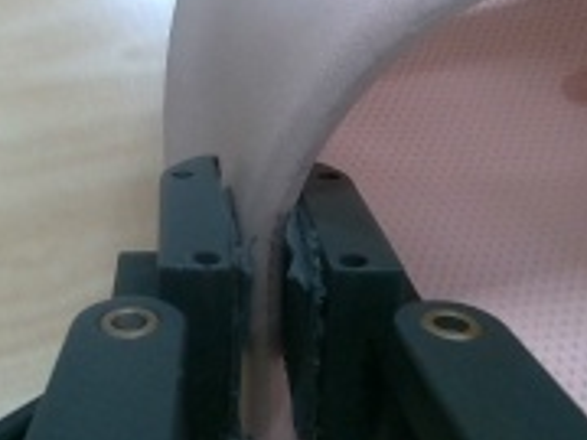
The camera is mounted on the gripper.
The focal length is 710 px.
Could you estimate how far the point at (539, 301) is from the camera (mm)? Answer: 175 millimeters.
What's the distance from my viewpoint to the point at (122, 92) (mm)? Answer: 196 millimeters.
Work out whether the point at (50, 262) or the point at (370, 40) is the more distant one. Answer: The point at (50, 262).
